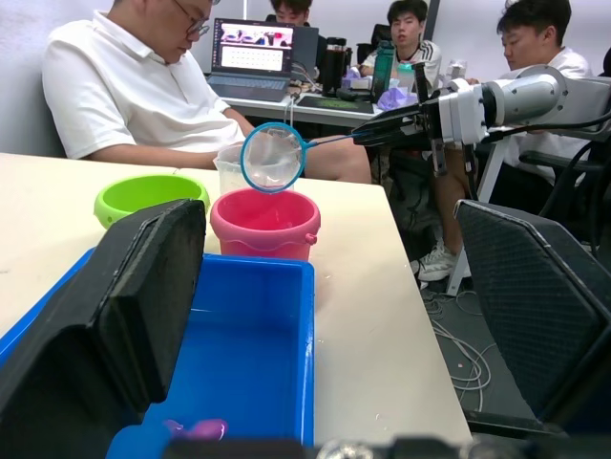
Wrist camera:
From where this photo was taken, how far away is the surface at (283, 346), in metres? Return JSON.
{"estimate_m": 0.329}
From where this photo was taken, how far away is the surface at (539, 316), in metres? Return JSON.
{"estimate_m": 0.067}
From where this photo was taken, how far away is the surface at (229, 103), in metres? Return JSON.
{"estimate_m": 1.211}
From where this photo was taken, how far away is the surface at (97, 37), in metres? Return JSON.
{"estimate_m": 0.812}
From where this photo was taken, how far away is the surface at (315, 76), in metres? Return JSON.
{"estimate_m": 1.602}
